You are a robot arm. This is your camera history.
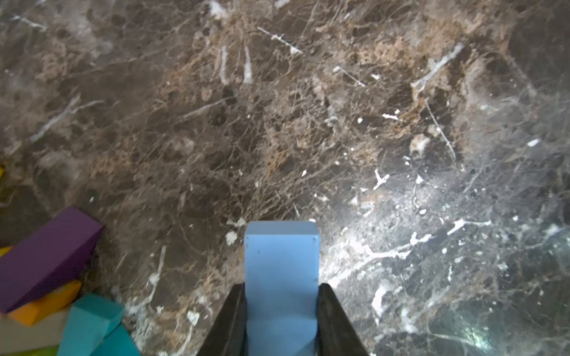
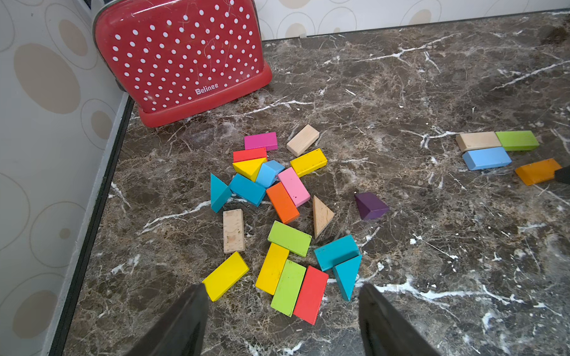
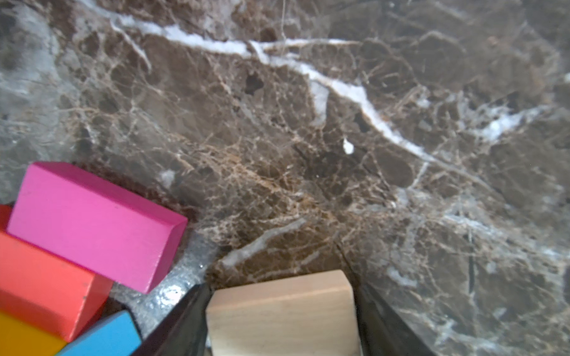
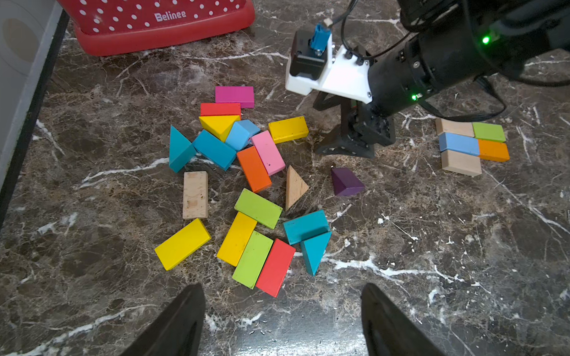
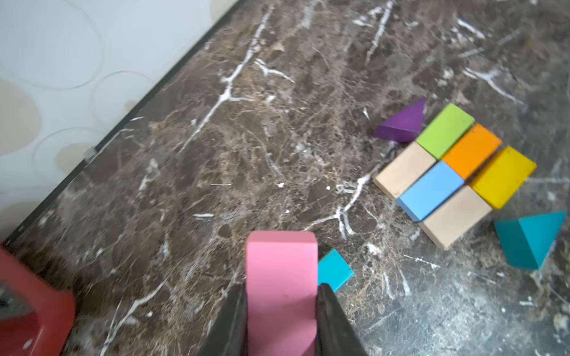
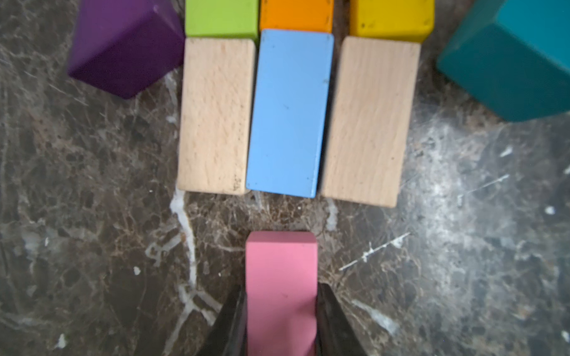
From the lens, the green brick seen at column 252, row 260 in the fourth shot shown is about 267 millimeters away.
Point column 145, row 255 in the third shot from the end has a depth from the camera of 265 millimeters.
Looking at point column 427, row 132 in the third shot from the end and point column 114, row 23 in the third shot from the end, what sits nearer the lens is point column 114, row 23 in the third shot from the end.
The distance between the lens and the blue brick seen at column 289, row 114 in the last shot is 83 millimeters.
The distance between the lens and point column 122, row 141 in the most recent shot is 104 millimeters.
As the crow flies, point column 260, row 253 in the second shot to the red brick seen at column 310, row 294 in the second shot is 89 millimeters.
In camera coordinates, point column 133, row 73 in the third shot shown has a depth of 92 millimeters.
